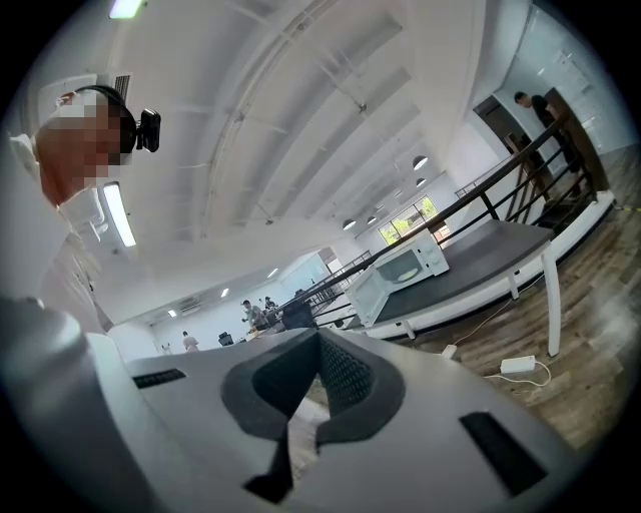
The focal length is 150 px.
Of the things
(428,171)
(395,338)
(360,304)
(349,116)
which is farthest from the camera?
(428,171)

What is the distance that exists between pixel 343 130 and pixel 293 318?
13.945ft

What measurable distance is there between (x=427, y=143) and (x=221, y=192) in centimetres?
649.6

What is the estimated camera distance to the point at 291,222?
534.7 centimetres

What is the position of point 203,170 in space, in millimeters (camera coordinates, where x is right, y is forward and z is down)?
(-1941, 2021, -1436)

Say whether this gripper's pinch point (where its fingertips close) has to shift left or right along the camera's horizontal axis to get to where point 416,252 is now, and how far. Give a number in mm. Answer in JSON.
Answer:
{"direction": "right", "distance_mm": 628}

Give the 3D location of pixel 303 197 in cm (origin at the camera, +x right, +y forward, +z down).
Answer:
(-46.3, 473.2, -186.3)

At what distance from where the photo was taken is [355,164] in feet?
14.143

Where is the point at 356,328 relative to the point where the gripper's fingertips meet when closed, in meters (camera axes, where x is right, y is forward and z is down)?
(0.252, 0.812, 0.420)

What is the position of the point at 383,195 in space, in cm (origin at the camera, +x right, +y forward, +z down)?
(289.1, 623.5, -265.9)

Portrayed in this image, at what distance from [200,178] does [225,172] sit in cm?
48.8

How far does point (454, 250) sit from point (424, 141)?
5.560m

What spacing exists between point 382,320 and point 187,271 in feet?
13.424

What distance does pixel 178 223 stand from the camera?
100.58 inches

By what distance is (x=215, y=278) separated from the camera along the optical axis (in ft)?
10.965

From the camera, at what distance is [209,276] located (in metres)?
3.266

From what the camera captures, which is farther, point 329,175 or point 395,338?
point 329,175

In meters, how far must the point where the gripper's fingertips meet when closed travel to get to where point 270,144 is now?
3.456

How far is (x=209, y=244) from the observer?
11.369ft

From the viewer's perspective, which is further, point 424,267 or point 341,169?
point 341,169

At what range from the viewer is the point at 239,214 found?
3.855 meters

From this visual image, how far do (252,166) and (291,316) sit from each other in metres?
3.026

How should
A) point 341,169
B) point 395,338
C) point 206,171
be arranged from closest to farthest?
point 395,338, point 206,171, point 341,169

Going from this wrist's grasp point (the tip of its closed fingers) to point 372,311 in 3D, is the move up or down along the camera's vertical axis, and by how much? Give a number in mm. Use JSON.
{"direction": "down", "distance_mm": 276}

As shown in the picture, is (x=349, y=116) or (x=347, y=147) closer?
(x=349, y=116)

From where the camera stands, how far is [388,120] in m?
3.028

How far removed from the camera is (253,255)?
4.122m
